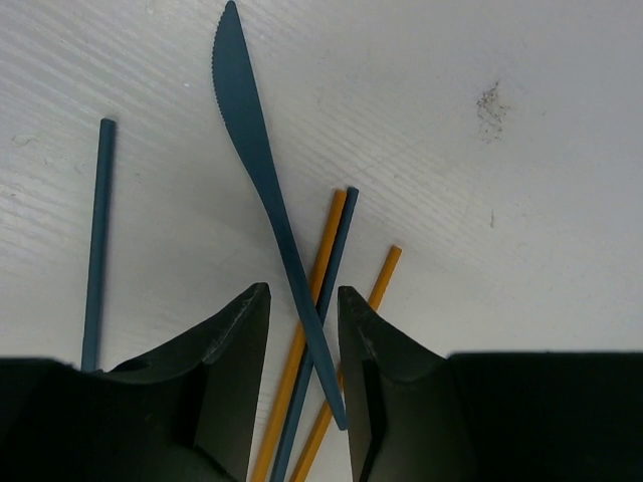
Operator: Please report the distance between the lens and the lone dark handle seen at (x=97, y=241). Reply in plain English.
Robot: Around 143 mm.
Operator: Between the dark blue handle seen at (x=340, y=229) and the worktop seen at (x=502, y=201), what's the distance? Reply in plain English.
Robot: Estimated: 78 mm.
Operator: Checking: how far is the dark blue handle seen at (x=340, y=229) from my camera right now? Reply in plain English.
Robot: Looks like 164 mm.
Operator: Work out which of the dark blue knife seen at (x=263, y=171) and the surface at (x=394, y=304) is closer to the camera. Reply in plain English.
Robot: The closer one is the dark blue knife seen at (x=263, y=171).
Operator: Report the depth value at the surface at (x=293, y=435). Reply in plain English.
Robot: It's roughly 203 mm from the lens.
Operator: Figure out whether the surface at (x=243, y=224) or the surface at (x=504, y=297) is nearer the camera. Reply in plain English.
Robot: The surface at (x=243, y=224) sits closer.
